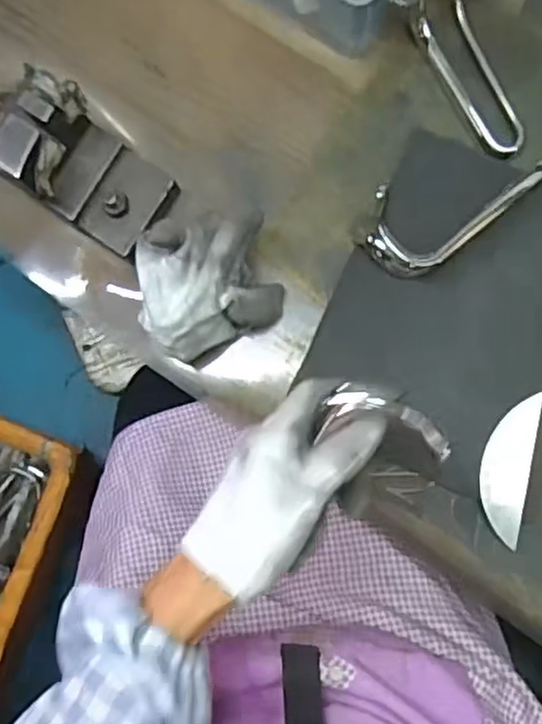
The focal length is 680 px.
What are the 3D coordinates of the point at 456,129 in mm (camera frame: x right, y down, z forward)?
(125, -155, 489)

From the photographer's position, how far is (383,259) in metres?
0.459

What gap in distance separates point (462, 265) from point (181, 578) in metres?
0.264

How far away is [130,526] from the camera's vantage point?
1.843 feet

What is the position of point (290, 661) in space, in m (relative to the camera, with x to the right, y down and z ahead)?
(0.013, 0.189, 0.409)

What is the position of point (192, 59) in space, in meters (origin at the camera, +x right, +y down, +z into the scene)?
(-0.056, -0.212, 0.513)

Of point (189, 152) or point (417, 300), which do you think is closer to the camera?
point (417, 300)

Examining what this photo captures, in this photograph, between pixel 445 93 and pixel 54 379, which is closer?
pixel 445 93

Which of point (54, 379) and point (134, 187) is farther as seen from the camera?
point (54, 379)

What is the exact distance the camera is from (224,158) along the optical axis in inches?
19.64

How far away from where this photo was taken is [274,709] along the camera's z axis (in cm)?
41.4

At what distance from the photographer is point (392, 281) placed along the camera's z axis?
17.83 inches

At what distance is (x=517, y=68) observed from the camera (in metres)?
0.485

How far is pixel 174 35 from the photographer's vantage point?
517mm

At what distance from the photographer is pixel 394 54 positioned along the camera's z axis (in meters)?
0.498

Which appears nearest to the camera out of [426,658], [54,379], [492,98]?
[426,658]

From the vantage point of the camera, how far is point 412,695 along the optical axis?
0.423 meters

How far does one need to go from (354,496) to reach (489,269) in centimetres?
17.0

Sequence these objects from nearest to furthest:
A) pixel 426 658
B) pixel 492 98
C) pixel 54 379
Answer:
pixel 426 658 < pixel 492 98 < pixel 54 379

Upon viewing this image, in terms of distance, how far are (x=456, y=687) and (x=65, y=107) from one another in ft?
1.460

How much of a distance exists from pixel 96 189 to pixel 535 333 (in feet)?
0.995

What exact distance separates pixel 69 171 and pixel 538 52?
32.0 cm

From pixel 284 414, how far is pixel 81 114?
0.243m
